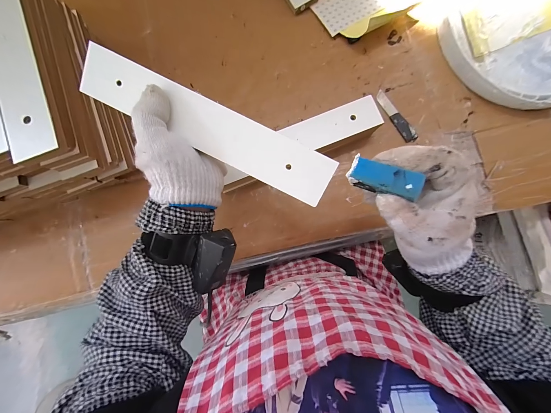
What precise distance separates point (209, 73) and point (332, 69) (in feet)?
0.73

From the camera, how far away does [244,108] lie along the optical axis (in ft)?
1.38

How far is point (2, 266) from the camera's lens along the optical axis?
1.357 feet

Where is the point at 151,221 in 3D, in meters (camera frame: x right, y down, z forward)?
(-0.120, 0.014, 0.233)

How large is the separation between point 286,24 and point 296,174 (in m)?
0.37

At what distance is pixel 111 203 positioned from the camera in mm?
432

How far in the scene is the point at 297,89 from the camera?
0.43 meters

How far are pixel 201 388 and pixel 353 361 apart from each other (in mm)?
114

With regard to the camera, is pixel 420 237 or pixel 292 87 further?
pixel 292 87

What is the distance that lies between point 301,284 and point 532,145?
0.47 m

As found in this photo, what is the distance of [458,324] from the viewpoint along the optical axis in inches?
10.13

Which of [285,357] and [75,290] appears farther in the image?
[75,290]

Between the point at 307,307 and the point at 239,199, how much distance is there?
243mm

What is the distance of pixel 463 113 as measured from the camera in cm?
41.8

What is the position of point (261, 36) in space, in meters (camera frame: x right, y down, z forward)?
(-0.026, -0.315, 0.444)

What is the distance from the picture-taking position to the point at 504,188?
1.346 feet

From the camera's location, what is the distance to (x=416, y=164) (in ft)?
0.65

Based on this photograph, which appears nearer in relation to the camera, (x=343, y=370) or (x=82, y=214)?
(x=343, y=370)

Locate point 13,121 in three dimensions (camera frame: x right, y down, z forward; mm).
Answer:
(-277, -90, 253)

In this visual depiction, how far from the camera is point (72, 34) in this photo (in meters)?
0.36

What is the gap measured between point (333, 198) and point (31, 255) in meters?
0.53

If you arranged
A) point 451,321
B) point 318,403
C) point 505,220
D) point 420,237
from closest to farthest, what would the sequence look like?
point 318,403, point 420,237, point 451,321, point 505,220

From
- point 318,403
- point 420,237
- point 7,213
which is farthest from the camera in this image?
point 7,213
